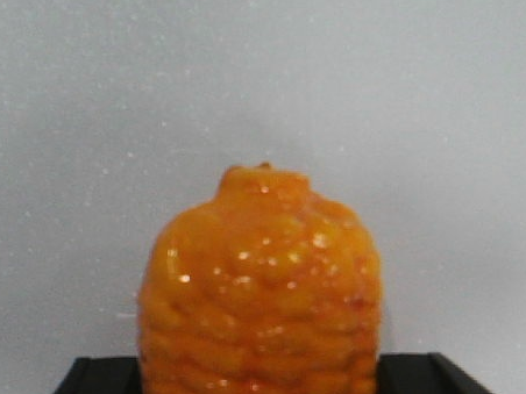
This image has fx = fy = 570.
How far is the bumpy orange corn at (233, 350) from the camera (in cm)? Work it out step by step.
Real size ≈ 4.0 cm
Opposite edges: (141, 350), (375, 350)
Apparent size = 375 - 141 = 234 px
Depth = focal length · real size / apparent size = 570 · 4.0 / 234 = 9.7 cm
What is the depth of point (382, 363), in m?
0.110
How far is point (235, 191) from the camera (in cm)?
9.9
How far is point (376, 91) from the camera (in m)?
0.130
